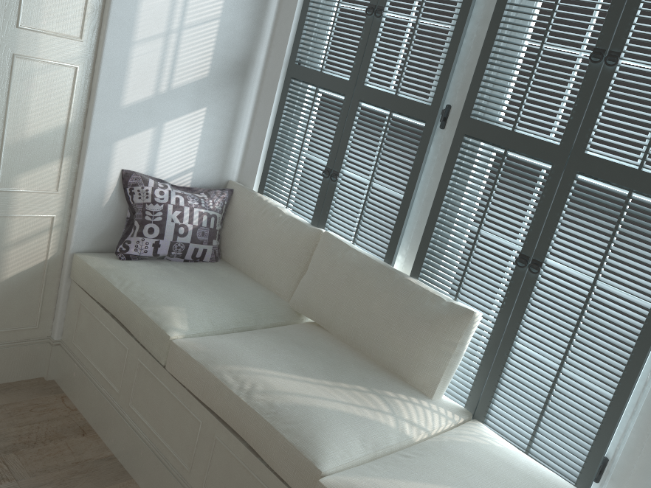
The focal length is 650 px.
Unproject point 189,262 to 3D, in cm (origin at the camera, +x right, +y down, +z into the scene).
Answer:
(-60, 8, 289)

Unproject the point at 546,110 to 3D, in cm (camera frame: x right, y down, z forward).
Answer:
(71, -43, 208)

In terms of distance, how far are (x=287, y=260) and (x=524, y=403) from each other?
112cm

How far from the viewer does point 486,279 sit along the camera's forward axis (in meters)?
2.25

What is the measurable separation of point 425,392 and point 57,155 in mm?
1677

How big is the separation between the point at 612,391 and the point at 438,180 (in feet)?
3.09

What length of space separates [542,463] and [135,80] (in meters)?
2.08

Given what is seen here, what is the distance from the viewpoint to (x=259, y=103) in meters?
3.10

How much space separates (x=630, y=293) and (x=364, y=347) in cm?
94

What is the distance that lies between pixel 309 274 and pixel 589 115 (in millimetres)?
1224

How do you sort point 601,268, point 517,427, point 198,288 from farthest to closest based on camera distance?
point 198,288 → point 517,427 → point 601,268

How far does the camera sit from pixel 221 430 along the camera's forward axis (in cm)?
207

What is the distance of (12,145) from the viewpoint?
8.06ft

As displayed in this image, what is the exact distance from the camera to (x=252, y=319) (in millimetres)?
2541

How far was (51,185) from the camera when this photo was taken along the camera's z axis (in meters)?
2.62

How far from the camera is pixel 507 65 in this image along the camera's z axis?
7.38 feet

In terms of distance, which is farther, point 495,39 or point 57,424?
point 57,424

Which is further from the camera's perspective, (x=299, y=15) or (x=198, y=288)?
(x=299, y=15)

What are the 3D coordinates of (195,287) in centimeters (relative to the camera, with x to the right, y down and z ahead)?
(-52, 18, 262)

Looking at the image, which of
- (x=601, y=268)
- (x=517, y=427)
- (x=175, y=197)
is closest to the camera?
(x=601, y=268)

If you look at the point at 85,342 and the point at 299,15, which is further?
the point at 299,15

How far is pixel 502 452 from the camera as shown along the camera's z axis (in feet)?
6.70

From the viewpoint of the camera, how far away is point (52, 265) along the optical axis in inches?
108
